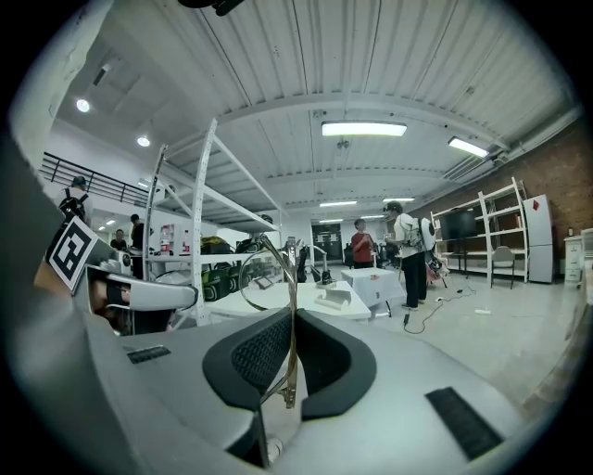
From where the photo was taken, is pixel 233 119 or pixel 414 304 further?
pixel 414 304

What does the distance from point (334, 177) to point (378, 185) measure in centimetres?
174.9

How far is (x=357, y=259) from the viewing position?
105.35 inches

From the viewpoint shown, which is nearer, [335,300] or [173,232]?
[335,300]

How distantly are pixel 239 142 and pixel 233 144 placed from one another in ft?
0.37

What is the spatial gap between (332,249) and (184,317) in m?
4.83

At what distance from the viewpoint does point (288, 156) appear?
2.52 meters

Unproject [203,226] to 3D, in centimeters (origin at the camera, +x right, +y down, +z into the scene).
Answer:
(-292.4, -32.6, 387.3)

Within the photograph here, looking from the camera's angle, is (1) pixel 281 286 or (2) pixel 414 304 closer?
(1) pixel 281 286

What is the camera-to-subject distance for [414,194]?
4.19 metres

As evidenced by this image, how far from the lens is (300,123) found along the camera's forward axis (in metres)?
1.75

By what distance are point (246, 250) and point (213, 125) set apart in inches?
56.71

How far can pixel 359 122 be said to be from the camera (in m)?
1.36

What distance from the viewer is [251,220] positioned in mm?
1610

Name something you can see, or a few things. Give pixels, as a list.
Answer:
- glasses case (334, 299)

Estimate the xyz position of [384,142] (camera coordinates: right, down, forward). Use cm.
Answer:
(161.6, -176.7, 206.0)

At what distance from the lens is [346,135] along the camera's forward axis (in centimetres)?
199.8

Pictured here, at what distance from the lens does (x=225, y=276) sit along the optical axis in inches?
45.81
